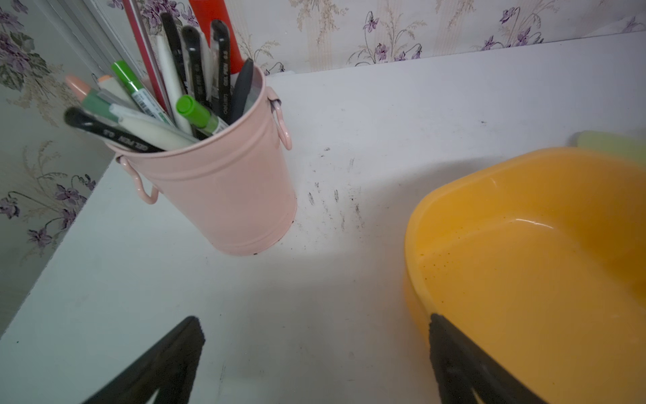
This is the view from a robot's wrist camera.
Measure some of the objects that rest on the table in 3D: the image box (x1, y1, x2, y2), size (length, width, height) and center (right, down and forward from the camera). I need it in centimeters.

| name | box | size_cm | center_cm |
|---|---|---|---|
| pink metal bucket | [109, 67, 297, 255] | [9.6, 3.5, 11.2] | [-5.7, -0.5, 16.5] |

